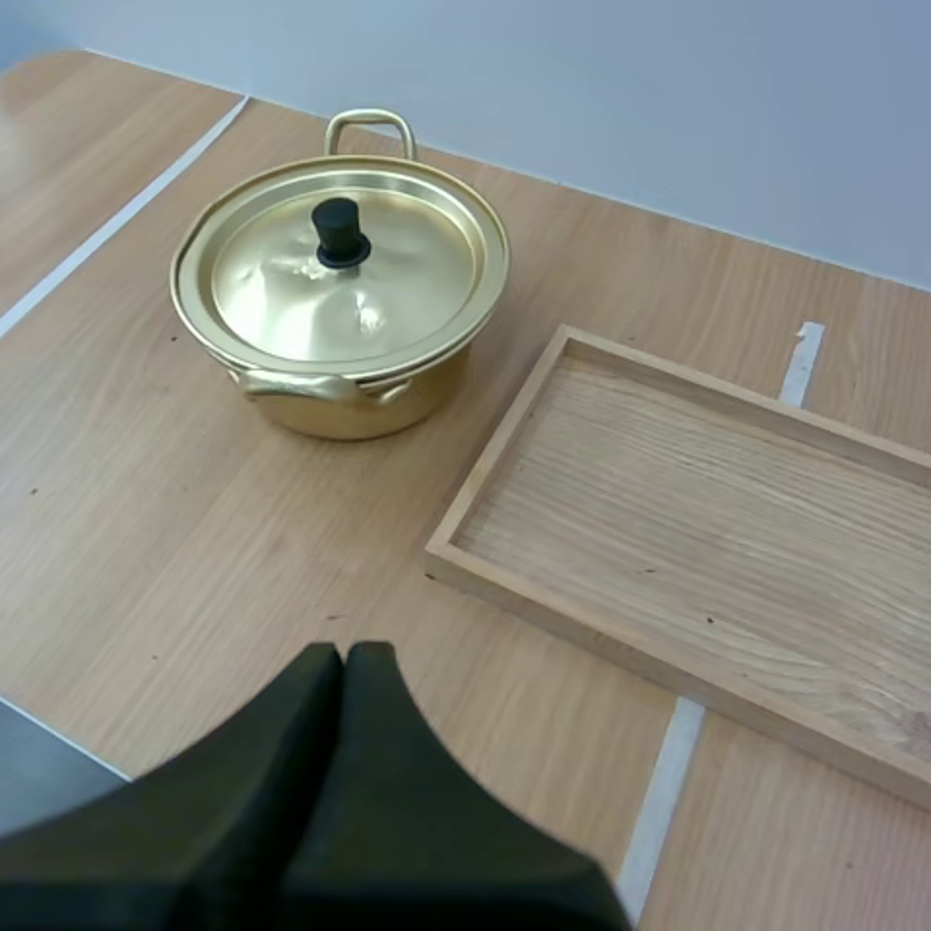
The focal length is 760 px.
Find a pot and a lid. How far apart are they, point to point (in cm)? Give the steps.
Pot: at (336, 369), depth ~ 33.8 cm
Lid: at (388, 282), depth ~ 36.8 cm
Offset across the image ~ 5.1 cm
Depth offset = 36.8 - 33.8 = 3.0 cm
Straight-line distance = sqrt(offset across the image**2 + depth offset**2) = sqrt(5.1**2 + 3.0**2) = 5.9 cm
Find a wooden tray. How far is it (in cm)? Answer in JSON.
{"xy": [757, 561], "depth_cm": 35.3}
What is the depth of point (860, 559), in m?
0.352
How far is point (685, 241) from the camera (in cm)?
49.0
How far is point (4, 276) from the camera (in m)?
0.492
